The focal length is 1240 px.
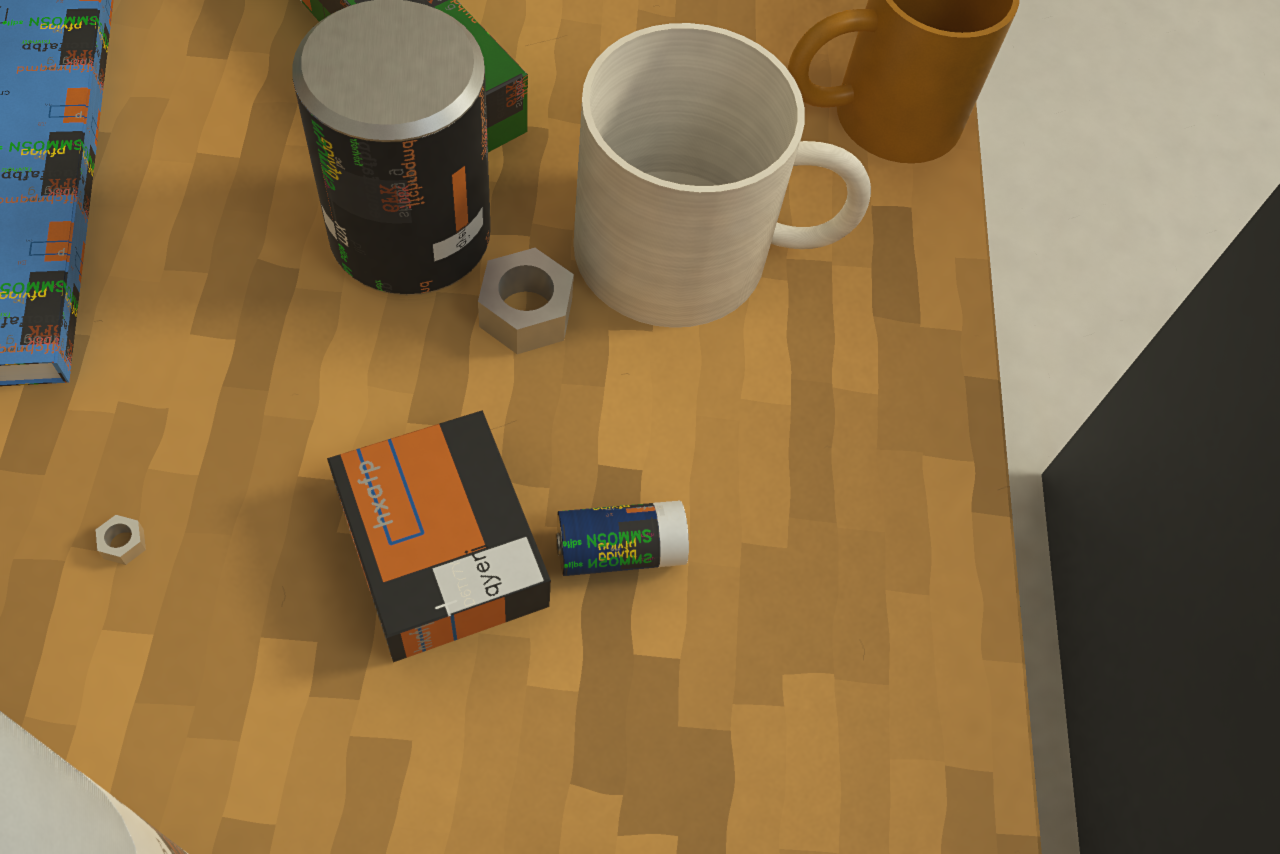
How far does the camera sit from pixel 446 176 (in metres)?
0.50

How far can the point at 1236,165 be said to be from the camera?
154.4 cm

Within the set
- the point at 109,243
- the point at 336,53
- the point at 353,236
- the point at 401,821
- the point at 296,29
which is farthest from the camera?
the point at 296,29

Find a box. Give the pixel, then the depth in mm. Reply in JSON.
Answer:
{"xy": [440, 534], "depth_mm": 474}

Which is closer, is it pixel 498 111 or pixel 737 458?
pixel 737 458

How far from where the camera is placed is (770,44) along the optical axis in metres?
0.66

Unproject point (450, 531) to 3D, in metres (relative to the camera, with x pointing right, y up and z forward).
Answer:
(-0.073, -0.040, 0.475)

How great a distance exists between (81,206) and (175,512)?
6.22 inches

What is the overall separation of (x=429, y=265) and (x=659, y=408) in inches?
4.64

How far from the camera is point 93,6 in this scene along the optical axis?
60.6 cm

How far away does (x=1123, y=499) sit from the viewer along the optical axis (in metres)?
1.10

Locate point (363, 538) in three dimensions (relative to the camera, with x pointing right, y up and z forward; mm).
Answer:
(-105, -42, 471)

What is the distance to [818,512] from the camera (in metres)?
0.53

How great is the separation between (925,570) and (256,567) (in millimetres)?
272

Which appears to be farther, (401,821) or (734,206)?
(734,206)

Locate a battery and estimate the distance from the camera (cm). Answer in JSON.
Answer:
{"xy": [622, 538], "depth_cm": 48.5}

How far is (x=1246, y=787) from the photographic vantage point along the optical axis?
2.828 feet

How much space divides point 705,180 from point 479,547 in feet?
0.75

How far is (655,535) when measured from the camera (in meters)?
0.49
